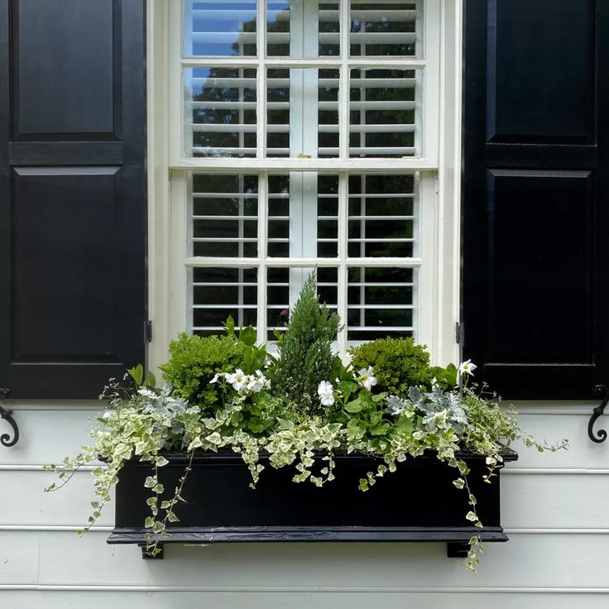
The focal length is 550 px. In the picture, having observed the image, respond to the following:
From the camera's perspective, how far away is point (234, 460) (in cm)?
164

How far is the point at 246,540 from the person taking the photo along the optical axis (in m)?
1.62

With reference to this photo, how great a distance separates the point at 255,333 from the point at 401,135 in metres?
0.91

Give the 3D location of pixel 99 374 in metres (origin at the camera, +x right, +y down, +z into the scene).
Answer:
(-0.65, 0.22, 1.77)

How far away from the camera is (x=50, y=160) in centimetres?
178

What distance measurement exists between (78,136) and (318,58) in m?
0.88

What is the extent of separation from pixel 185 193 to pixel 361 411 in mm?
1001

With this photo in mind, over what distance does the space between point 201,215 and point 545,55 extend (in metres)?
1.28

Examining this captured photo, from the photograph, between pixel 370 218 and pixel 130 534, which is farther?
pixel 370 218

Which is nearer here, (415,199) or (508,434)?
(508,434)

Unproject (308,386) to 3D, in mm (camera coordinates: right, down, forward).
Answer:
(11, 246, 1669)

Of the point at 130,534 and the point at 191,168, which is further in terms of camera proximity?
the point at 191,168

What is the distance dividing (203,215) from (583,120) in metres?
1.33

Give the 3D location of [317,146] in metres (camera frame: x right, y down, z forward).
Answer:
(0.05, -0.58, 2.04)

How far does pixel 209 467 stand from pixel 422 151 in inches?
51.8

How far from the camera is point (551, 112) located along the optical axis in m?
1.80

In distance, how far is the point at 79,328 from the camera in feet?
5.80

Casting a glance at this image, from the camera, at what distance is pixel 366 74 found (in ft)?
6.66

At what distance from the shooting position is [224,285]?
202cm

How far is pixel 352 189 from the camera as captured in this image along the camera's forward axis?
80.4 inches

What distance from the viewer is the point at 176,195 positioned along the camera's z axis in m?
2.00
